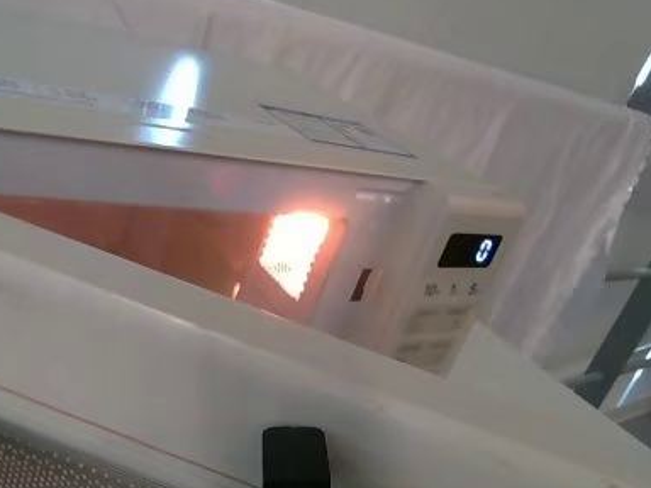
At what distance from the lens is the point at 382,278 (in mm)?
399

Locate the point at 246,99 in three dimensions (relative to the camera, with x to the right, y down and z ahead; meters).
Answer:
(-0.052, -0.095, 0.436)

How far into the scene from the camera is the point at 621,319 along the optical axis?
194.5 centimetres

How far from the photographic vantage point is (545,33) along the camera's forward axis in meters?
1.358

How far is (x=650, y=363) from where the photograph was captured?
2562 millimetres

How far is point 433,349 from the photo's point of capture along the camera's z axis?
0.458 metres

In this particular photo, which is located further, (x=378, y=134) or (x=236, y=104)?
(x=378, y=134)

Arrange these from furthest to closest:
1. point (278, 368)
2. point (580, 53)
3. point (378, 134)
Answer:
point (580, 53) > point (378, 134) > point (278, 368)

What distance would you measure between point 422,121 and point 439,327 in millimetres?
487

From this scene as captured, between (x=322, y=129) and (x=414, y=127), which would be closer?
(x=322, y=129)

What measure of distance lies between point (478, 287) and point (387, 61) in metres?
0.421

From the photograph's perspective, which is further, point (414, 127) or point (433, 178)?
point (414, 127)

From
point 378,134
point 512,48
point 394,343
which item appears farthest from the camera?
point 512,48

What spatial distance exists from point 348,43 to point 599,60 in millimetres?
997

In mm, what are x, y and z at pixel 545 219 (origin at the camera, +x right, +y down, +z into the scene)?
(376, -44, 1206)

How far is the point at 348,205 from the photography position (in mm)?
373

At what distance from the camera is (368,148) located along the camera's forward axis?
42.3cm

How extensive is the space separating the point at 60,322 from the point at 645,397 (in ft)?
9.449

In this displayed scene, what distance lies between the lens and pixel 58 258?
168mm

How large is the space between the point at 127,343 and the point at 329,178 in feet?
0.675

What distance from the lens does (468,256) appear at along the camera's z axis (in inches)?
16.86

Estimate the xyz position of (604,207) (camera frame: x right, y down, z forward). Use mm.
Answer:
(517, -70, 1311)

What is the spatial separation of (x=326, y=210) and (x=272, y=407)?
0.198 metres
